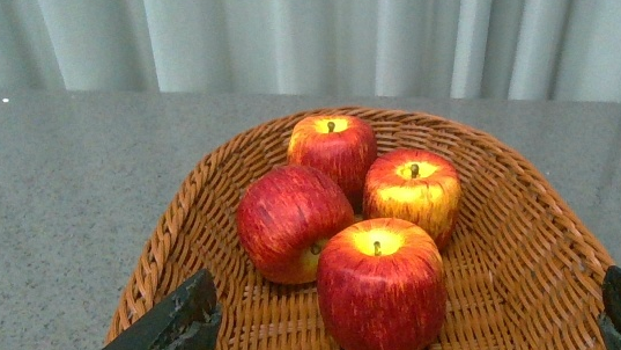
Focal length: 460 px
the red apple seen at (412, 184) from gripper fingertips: 189 mm
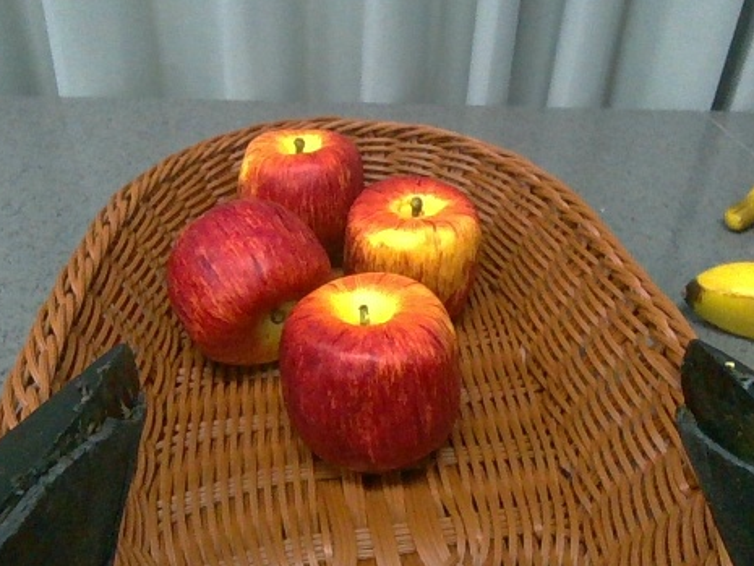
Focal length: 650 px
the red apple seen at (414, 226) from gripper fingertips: 188 mm
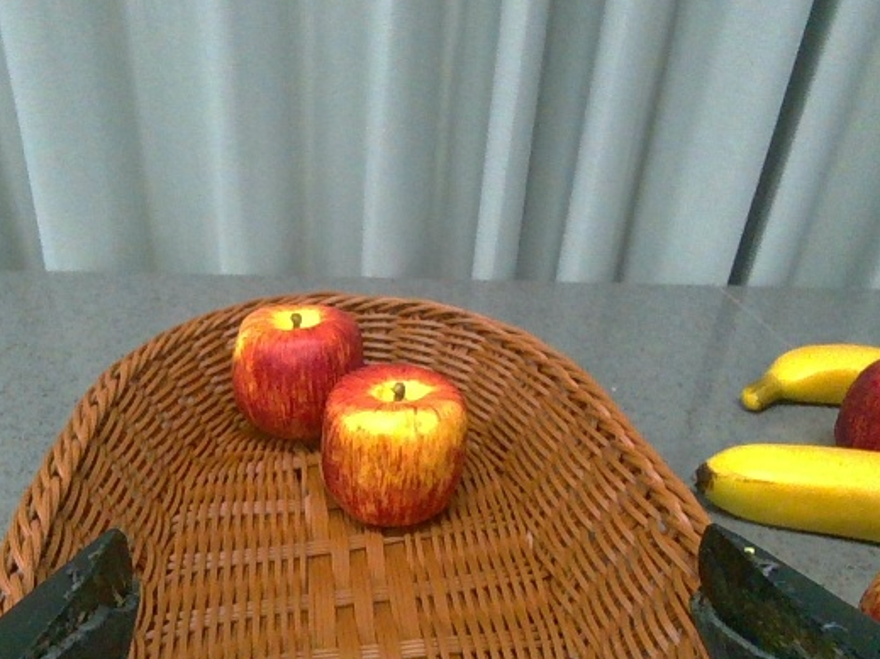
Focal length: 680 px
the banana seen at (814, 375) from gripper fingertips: 441 mm
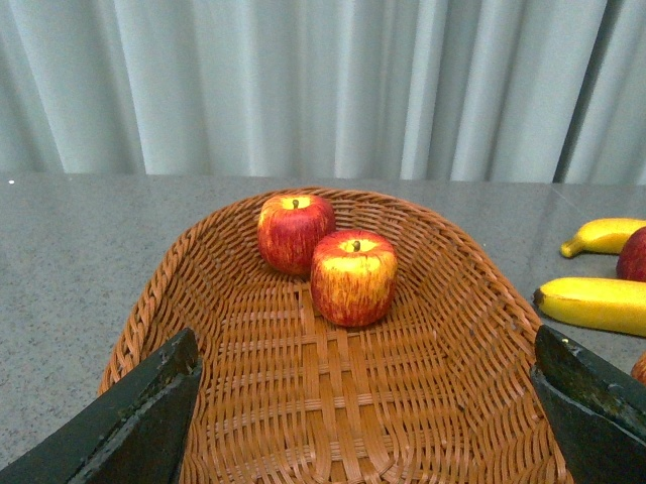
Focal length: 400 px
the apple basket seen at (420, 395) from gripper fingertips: 179 mm
